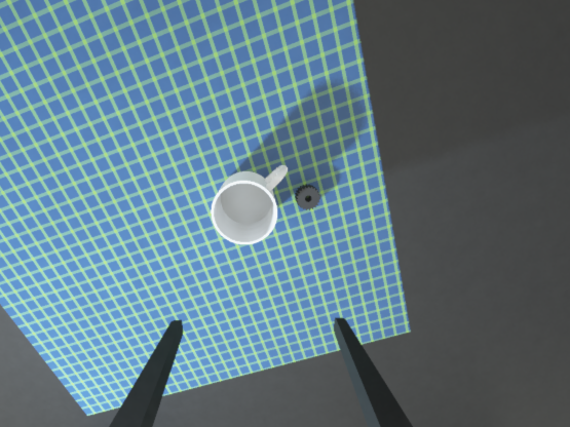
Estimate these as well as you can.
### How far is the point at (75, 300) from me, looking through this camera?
0.471 m

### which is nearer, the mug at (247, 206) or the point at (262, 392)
the mug at (247, 206)

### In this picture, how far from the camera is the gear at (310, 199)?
0.445 m

